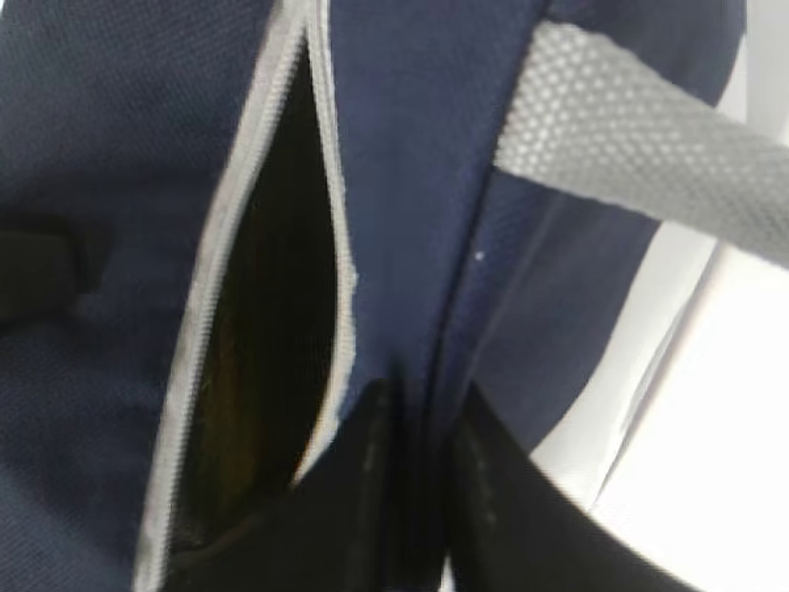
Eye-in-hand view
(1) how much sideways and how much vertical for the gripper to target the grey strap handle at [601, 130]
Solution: right: 2.6 cm and up: 5.6 cm
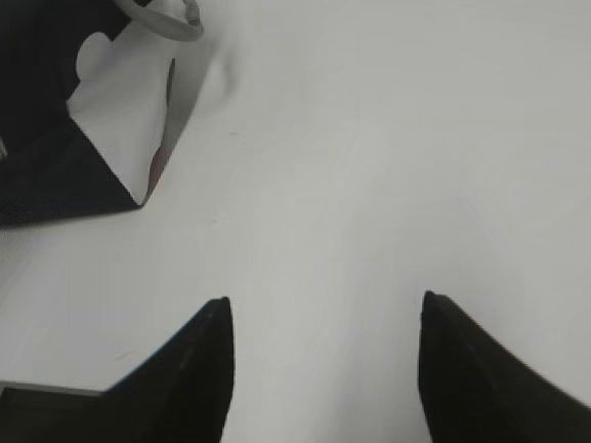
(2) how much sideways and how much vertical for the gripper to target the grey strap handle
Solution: left: 9.9 cm and up: 5.0 cm
